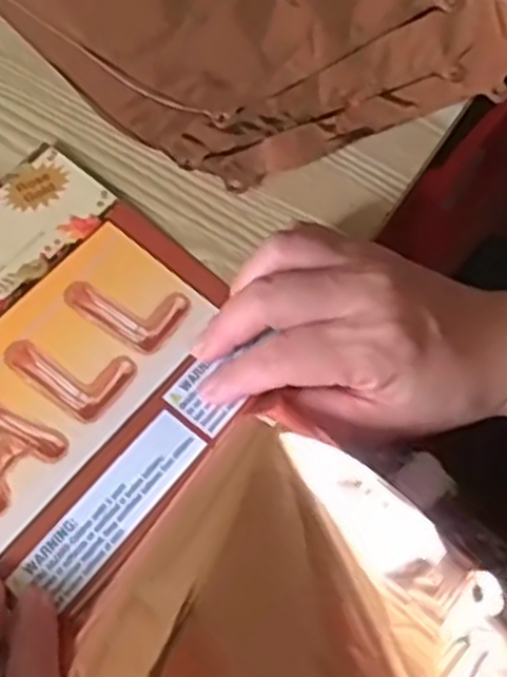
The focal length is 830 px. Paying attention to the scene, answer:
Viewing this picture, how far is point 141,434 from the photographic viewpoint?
1.127 ft

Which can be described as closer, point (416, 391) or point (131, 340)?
point (416, 391)

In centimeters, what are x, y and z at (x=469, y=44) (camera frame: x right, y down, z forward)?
(11.8, -16.1, 44.9)

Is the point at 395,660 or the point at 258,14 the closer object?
the point at 395,660

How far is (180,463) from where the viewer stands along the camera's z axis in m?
0.34

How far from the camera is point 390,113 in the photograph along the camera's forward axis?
1.393 ft

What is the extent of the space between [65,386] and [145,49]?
198 mm

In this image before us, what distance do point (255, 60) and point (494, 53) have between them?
130mm

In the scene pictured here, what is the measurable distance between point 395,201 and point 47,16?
0.721 feet

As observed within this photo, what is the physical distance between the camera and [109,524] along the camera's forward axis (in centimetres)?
32.8

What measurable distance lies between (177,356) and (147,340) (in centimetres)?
1.6

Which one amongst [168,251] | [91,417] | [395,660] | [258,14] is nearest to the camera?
[395,660]

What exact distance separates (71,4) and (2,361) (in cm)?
22.2

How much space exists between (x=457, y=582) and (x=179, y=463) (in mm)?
111

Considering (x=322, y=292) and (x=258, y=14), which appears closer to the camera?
(x=322, y=292)

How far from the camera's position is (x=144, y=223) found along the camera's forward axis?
386 millimetres

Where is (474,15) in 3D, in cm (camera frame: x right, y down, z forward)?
(12.5, -18.2, 46.0)

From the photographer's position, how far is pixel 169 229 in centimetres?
38.7

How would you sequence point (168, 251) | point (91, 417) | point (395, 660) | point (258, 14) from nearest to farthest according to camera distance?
1. point (395, 660)
2. point (91, 417)
3. point (168, 251)
4. point (258, 14)

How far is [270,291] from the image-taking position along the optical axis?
0.32 metres

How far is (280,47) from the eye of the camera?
437 millimetres

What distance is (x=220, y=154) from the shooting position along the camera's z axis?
0.40 metres

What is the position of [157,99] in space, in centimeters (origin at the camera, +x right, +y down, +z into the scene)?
(-5.0, -12.5, 41.9)
